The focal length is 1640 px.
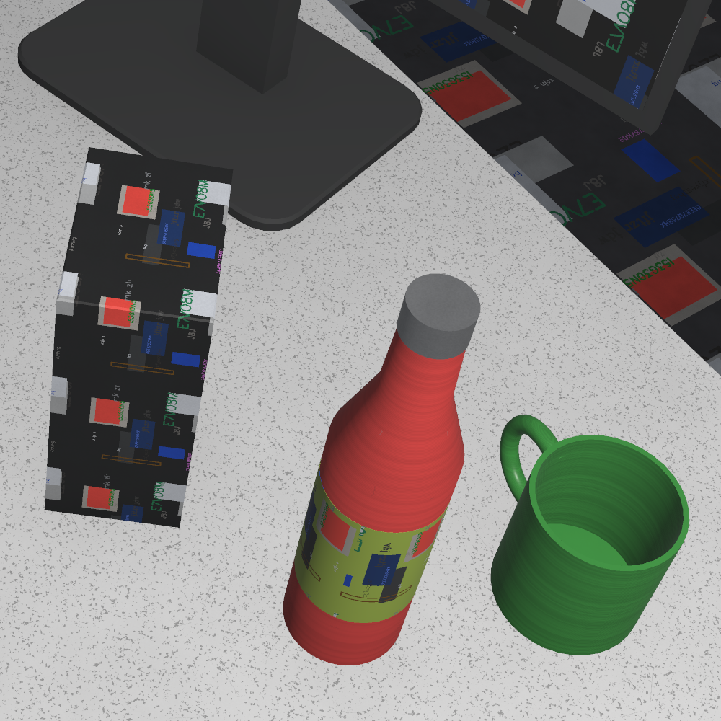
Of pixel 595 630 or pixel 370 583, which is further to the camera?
pixel 595 630

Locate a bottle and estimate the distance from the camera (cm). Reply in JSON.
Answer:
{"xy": [383, 484], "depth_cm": 68.5}

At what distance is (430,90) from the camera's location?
2119mm

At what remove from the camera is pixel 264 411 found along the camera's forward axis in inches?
34.80

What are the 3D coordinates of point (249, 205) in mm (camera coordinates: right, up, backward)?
(-66, 92, -968)

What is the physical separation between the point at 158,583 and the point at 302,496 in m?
0.093

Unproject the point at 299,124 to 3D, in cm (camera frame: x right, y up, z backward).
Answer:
(-3.8, 14.7, -102.2)

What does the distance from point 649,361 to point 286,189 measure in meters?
0.238

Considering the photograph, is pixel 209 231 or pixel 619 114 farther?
pixel 619 114

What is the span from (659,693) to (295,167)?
0.385 m

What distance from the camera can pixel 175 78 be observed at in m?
1.028

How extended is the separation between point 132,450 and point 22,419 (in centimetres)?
10.1

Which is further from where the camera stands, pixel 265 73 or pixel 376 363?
pixel 265 73

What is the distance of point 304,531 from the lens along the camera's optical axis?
2.469ft

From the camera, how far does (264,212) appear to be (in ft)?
3.172

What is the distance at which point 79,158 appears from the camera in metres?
0.982

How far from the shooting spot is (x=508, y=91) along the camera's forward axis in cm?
214.6

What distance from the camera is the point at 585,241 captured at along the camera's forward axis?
1988 millimetres
